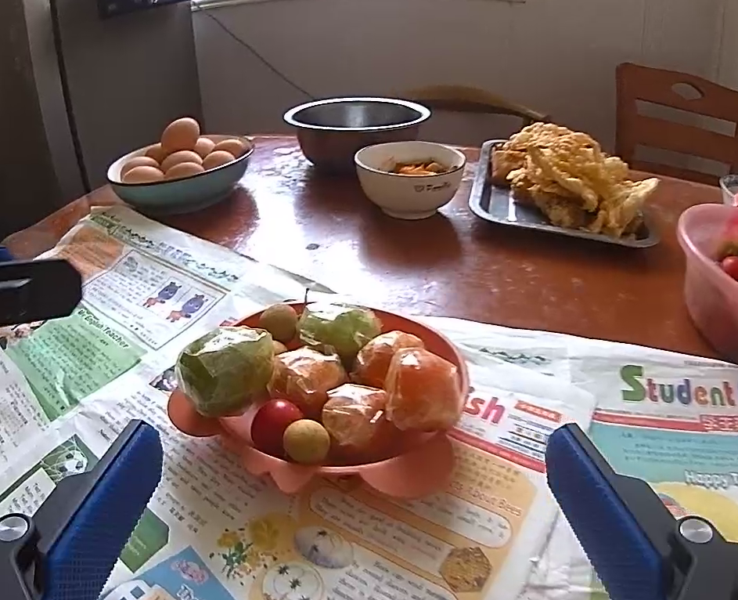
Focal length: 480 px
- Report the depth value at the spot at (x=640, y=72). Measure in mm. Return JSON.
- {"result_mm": 932}
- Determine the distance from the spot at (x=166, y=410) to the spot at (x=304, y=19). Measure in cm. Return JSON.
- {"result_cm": 120.9}
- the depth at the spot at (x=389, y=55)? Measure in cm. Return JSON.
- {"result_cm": 118.6}
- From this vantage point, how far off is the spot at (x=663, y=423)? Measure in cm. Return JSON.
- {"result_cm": 26.2}
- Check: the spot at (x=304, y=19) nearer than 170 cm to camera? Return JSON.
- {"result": true}
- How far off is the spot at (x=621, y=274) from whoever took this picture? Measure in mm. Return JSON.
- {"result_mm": 411}
